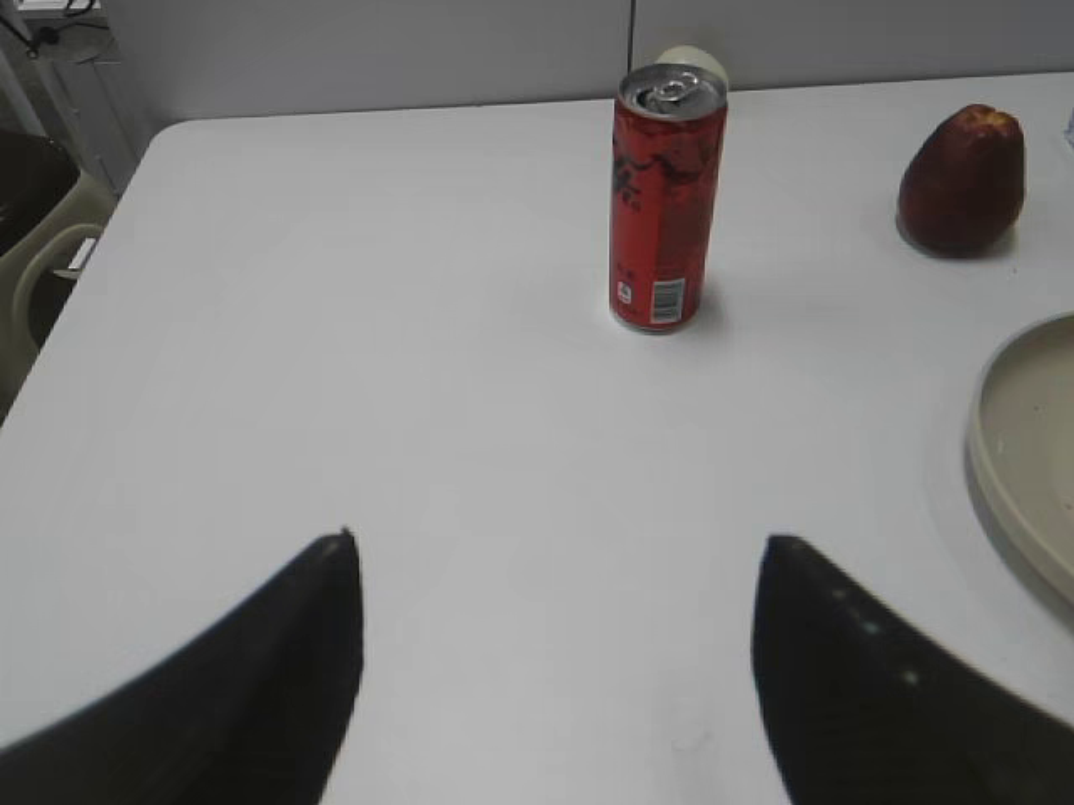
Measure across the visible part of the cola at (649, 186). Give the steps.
True span ≈ 5.6 cm
Edge pixels: (610, 181), (715, 195)
Span in pixels = sqrt((715 - 610)^2 + (195 - 181)^2) = 106 px
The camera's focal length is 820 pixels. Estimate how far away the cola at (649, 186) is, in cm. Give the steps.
Distance = focal length * true span / span in pixels = 820 * 5.6 / 106 = 43.3 cm
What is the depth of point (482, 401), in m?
0.463
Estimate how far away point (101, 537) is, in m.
0.407
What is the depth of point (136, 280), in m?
0.541
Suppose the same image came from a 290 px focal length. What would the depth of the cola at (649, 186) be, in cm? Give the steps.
Distance = focal length * true span / span in pixels = 290 * 5.6 / 106 = 15.3 cm
